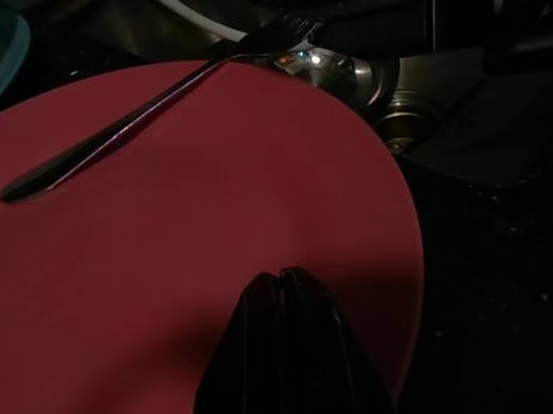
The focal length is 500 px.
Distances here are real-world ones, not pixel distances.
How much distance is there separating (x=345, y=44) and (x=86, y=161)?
118 millimetres

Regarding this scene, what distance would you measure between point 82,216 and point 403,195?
12.4 centimetres

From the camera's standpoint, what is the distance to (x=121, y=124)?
0.690 ft

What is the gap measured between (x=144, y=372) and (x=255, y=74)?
0.413 ft

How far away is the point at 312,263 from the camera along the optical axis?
0.491ft

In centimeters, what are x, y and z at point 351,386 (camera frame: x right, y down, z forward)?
(1.1, 2.6, 7.0)

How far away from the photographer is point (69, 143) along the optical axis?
0.217 meters

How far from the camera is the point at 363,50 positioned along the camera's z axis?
0.186 metres

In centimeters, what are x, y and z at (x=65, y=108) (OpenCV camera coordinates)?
(-9.9, -4.6, 22.3)

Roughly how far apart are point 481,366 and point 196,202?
0.110 metres

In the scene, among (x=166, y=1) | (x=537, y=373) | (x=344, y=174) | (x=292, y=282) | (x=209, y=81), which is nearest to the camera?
(x=292, y=282)

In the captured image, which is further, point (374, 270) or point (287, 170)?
point (287, 170)

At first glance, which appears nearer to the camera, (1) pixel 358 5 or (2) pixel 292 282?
(2) pixel 292 282

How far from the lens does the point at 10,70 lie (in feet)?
0.856

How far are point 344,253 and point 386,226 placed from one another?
1.4cm

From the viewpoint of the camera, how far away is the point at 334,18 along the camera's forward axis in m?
0.184

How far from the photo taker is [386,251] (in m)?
0.137

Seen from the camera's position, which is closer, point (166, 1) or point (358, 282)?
point (358, 282)

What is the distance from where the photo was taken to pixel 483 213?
163mm

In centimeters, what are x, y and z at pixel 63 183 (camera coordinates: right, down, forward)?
(-9.3, -1.1, 20.7)

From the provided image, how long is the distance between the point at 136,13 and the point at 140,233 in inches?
12.70

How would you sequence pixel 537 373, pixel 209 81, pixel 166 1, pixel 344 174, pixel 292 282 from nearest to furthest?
pixel 292 282
pixel 537 373
pixel 344 174
pixel 209 81
pixel 166 1

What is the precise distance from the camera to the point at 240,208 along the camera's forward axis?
178mm
